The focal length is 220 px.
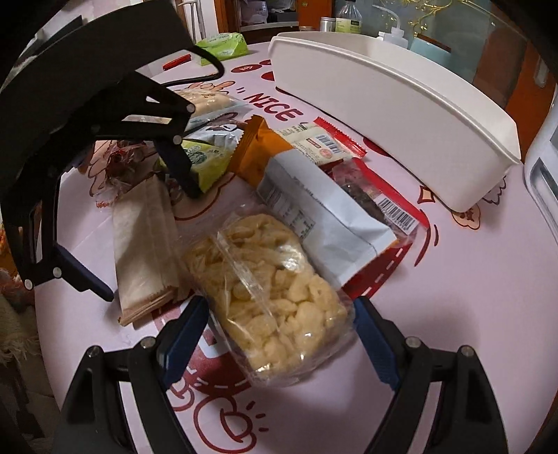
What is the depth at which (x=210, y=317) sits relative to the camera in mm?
117

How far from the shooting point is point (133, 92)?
88mm

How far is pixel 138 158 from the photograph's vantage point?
16.9 centimetres

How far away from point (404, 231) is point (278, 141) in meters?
0.112

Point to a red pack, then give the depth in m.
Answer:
(377,196), 0.156 m

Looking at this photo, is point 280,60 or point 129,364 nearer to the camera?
point 129,364

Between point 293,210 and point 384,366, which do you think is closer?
point 384,366

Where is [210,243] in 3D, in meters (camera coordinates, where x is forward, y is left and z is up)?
(0.112, 0.038, -0.001)

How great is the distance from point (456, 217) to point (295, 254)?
0.161 m

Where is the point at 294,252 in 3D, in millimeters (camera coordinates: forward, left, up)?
(110, -8, -6)

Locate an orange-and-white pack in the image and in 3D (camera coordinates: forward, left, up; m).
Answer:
(314,210), at (0.112, -0.018, 0.016)

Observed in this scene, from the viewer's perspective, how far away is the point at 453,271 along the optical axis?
12.4cm

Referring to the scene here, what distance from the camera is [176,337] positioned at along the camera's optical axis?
0.074 m

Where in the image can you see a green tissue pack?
[223,45]

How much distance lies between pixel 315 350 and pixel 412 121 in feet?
0.585

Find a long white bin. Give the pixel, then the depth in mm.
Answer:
[401,105], 127 mm

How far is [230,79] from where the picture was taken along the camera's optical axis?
29.0 cm

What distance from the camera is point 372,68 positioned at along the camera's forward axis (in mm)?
122

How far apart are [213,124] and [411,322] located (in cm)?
24.6

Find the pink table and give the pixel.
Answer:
[471,297]

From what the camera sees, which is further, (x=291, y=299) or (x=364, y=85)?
(x=364, y=85)

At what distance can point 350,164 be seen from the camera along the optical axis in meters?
0.165
